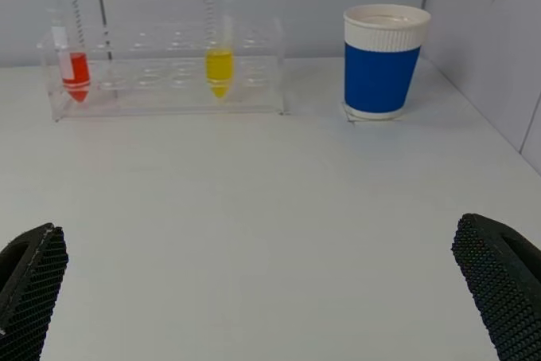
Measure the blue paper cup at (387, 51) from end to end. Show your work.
Actual span ~ 10.8 cm
Edge pixels: (387, 4), (387, 118)
Apparent span = 118 - 4 = 114 px
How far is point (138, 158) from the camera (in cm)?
45.9
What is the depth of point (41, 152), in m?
0.47
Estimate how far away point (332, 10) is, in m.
0.65
